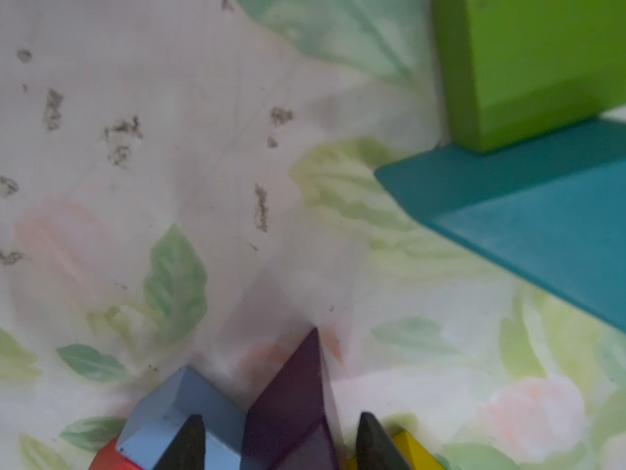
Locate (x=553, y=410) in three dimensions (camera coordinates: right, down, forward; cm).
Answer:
(7.6, 5.3, 11.6)

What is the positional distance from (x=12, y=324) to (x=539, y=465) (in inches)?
7.14

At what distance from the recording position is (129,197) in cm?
8.3

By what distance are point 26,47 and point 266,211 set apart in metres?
0.062

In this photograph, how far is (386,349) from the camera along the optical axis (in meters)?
0.104

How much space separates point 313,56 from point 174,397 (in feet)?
0.299

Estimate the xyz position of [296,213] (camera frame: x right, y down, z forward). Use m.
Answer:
(-0.005, -0.005, 0.087)

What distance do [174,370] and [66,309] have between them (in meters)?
0.037

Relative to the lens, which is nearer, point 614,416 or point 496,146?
point 496,146

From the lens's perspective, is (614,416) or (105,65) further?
(614,416)

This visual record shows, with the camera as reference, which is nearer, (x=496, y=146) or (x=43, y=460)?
(x=496, y=146)

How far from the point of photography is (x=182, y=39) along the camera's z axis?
71 mm

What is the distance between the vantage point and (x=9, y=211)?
0.083 metres

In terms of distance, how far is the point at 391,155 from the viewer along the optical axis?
8.2cm

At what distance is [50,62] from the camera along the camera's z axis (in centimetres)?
7.1

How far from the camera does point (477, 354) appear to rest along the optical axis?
10.6cm

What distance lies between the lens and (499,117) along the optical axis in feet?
0.220

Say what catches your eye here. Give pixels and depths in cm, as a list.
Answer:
- light blue rectangle (221, 464): 9.9 cm
- purple triangle (297, 455): 7.8 cm
